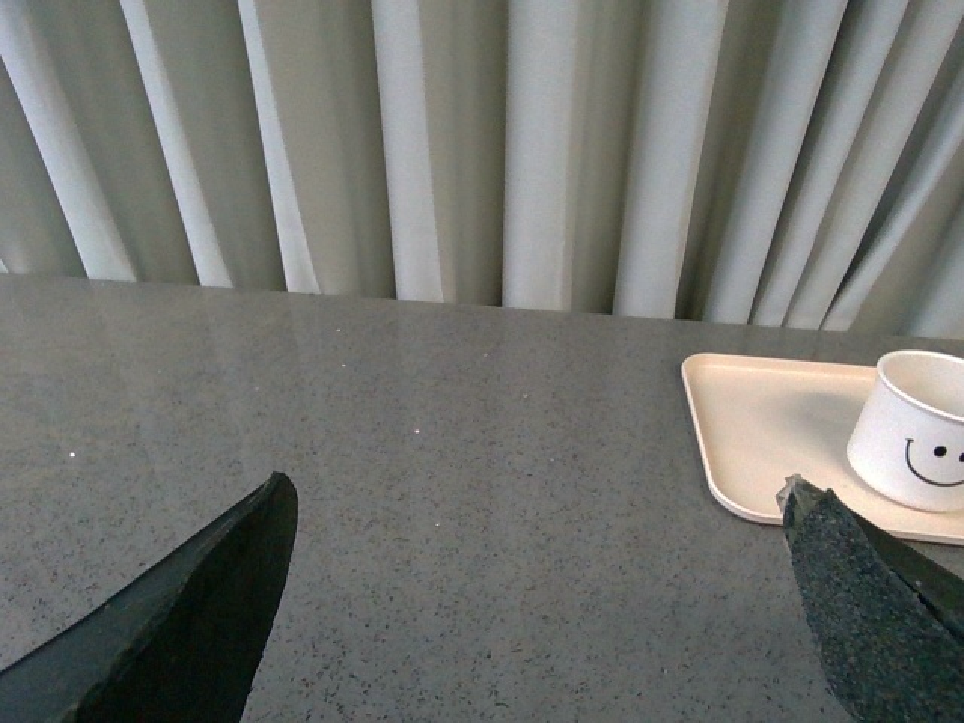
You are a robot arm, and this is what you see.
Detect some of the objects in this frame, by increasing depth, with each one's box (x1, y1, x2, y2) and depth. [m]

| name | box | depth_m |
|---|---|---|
| white smiley face cup | [847, 349, 964, 512] | 0.402 |
| beige tray | [682, 354, 964, 545] | 0.521 |
| white curtain | [0, 0, 964, 339] | 0.572 |

